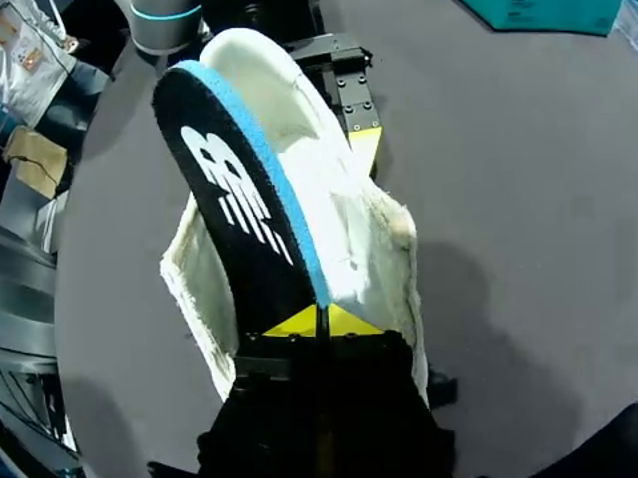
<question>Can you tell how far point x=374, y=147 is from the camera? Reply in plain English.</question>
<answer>6.1 inches from the camera.</answer>
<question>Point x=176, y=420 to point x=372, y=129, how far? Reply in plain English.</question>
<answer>Just about 10.2 inches.</answer>
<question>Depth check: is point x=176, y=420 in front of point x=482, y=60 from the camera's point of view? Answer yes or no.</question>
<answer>Yes</answer>
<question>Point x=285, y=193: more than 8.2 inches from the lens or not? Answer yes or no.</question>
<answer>No</answer>
